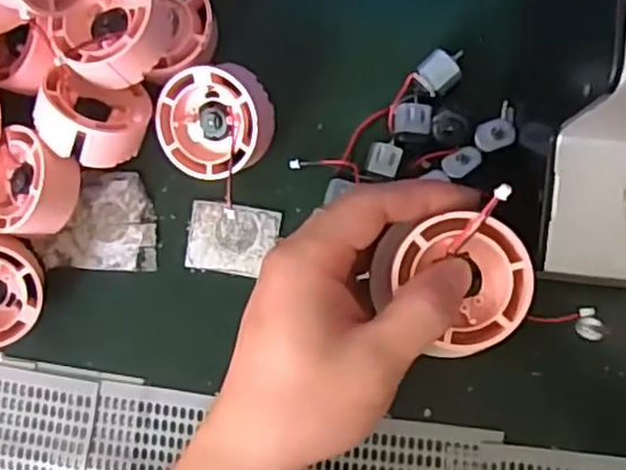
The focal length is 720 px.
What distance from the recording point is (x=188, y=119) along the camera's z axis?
0.359 meters

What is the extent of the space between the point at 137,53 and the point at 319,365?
17.3 cm

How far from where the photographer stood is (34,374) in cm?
37.2

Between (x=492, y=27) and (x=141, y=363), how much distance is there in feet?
0.842

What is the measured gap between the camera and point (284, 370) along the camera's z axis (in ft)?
0.862

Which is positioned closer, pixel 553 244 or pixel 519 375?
pixel 553 244

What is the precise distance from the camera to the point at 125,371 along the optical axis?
37.7cm

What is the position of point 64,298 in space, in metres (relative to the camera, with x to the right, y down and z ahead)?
(-0.137, 0.035, 0.385)

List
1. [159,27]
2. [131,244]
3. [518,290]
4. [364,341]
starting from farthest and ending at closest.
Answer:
[131,244]
[159,27]
[518,290]
[364,341]

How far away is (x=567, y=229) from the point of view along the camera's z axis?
0.295 meters

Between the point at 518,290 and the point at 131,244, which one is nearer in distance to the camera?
the point at 518,290

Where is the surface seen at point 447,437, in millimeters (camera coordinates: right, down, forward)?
(67, 102, 366)

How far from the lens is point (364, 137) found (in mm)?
379

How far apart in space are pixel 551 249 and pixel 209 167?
164 mm

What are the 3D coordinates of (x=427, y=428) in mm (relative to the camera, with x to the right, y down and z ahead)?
(57, 98, 367)

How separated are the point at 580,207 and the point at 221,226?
0.175 metres

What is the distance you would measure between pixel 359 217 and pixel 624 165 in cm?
10.7

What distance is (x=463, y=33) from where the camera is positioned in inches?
15.48

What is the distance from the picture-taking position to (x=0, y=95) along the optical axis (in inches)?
14.13

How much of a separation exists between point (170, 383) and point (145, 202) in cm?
9.8

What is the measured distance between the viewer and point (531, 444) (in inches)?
14.44

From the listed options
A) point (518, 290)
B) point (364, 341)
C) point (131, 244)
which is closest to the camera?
point (364, 341)

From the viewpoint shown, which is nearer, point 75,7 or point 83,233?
point 75,7
